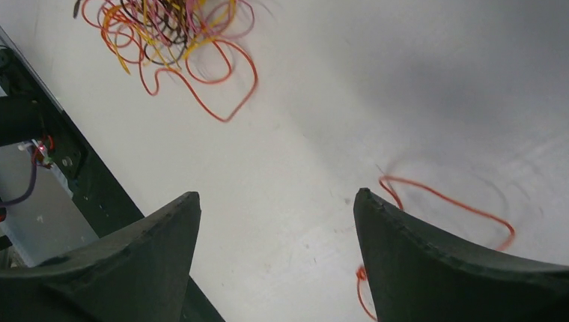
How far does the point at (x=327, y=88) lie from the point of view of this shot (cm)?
22.1

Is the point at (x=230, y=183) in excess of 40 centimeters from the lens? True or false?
false

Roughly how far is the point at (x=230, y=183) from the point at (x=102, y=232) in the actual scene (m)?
0.284

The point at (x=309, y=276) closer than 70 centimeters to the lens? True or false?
true

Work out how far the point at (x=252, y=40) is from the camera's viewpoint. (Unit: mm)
238

